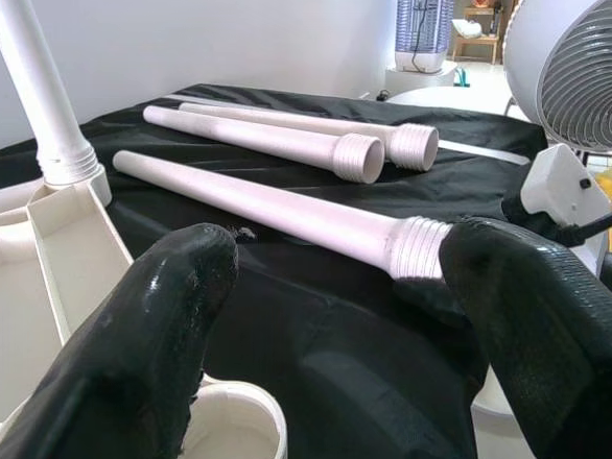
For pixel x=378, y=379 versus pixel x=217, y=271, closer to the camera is pixel x=217, y=271.
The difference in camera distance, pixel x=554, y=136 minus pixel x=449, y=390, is 30.5 centimetres.
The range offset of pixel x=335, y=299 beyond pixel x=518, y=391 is 20.1 centimetres.
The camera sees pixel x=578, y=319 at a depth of 6.0 centimetres.
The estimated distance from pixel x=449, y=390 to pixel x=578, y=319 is 17.6 centimetres.
